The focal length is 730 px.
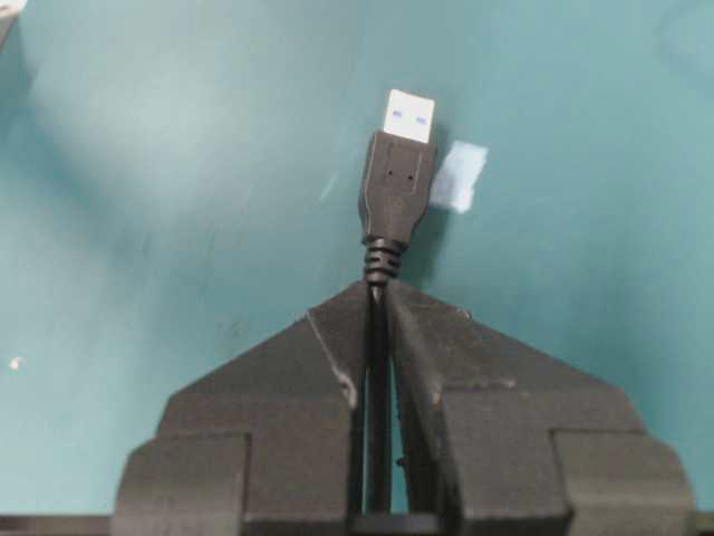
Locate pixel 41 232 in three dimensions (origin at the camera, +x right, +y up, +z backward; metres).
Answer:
(-0.078, 0.011, -0.182)

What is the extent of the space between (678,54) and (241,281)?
124mm

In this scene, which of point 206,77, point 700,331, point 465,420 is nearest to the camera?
point 465,420

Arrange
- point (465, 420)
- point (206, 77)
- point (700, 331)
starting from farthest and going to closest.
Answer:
point (206, 77), point (700, 331), point (465, 420)

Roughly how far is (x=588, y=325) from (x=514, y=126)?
5.2cm

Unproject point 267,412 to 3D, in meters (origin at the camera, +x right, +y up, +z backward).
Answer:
(-0.009, -0.014, -0.076)

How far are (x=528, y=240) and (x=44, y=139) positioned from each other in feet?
0.413

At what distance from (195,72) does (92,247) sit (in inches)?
2.09

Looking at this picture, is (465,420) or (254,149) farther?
(254,149)

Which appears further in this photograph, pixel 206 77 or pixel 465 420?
pixel 206 77

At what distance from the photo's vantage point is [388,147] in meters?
0.162

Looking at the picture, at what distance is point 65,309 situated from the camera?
0.177 metres

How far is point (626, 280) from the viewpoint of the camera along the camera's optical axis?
17.0cm

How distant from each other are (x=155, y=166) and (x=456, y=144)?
0.076 metres

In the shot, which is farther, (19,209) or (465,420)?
(19,209)

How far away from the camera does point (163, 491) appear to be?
6.7cm

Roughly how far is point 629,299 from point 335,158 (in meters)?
0.078

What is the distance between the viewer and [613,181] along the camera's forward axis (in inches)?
6.91

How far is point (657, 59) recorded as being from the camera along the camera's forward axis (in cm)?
18.3

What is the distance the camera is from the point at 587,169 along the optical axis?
177mm

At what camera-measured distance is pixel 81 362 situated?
0.173 m

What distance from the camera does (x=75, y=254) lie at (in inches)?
7.09

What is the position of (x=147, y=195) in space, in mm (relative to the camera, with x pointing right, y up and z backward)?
(-51, 21, -183)
